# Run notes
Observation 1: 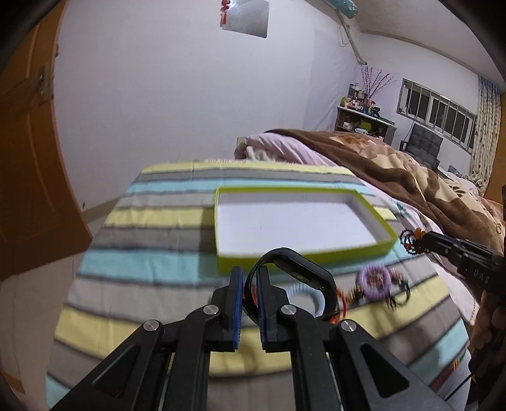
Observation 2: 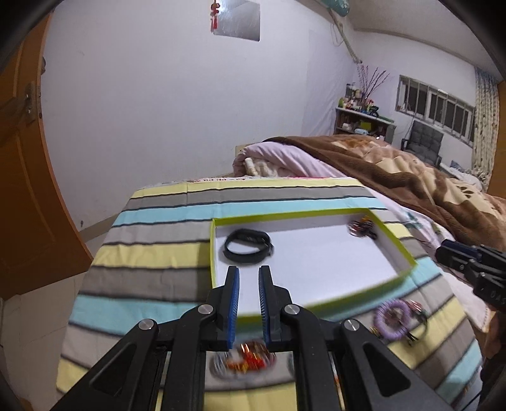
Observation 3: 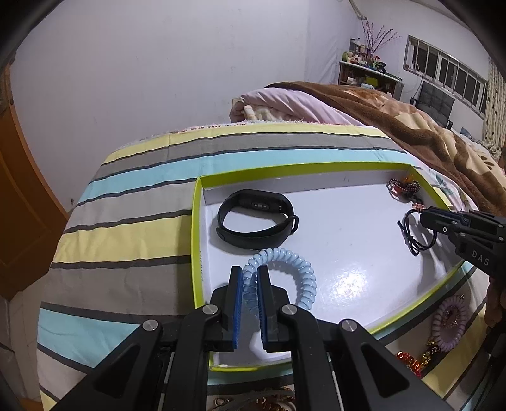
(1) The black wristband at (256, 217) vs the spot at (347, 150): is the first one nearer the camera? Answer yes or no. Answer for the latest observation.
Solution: Yes.
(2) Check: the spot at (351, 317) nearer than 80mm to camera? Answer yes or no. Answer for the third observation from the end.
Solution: No.
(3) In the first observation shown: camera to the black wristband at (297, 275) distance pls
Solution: Approximately 131mm.
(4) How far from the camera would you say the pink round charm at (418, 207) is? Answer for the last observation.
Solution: Approximately 168mm.
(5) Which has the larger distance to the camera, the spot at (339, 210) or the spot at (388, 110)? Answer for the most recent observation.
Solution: The spot at (388, 110).
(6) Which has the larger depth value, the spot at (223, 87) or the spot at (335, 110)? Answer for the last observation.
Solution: The spot at (223, 87).
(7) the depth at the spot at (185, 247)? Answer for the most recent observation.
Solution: Approximately 157mm.
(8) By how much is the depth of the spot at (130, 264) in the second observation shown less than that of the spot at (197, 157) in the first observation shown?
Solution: 1103mm.
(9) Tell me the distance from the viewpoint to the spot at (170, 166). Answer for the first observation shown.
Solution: Approximately 446mm.
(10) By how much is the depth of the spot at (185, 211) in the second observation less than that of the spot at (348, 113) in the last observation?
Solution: 130mm.
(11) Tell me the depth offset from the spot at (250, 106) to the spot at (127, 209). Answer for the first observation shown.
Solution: Approximately -1048mm.
